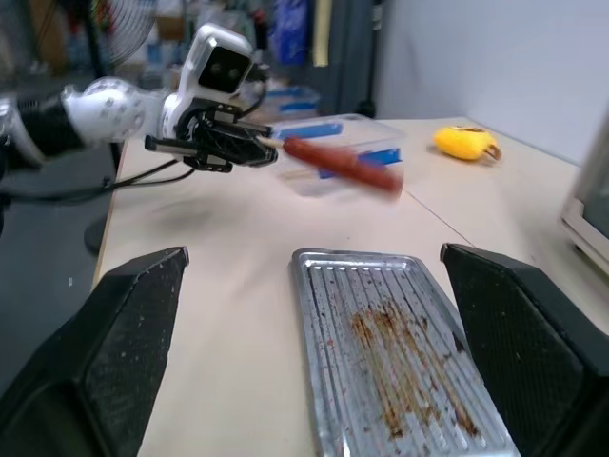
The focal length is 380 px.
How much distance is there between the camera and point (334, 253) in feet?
1.238

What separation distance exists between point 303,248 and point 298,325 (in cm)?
9.0

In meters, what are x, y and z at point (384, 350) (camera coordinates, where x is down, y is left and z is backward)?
(0.096, -0.066, -0.290)

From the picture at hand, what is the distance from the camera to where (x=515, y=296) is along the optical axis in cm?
7.1

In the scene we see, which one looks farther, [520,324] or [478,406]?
[478,406]

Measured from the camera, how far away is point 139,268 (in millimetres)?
77

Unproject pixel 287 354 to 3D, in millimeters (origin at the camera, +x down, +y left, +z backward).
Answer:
(97, 9, -287)

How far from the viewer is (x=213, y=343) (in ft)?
0.948

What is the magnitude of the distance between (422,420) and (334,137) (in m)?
0.504

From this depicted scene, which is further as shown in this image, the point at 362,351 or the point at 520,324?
the point at 362,351

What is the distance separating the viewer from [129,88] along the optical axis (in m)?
0.368

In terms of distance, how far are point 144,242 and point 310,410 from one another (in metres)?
0.243

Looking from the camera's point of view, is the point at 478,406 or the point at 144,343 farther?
the point at 478,406

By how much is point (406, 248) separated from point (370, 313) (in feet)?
0.398

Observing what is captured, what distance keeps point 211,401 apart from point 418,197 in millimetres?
398

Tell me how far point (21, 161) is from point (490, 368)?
42.1 centimetres

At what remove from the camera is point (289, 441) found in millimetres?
230

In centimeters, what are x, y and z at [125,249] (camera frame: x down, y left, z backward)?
(2.2, 17.5, -37.3)

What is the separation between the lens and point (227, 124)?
357 millimetres

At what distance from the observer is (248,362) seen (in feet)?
0.908

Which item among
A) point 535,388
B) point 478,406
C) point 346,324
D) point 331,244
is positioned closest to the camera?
point 535,388

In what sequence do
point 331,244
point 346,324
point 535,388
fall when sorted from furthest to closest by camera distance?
1. point 331,244
2. point 346,324
3. point 535,388

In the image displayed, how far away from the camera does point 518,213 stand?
1.663 feet
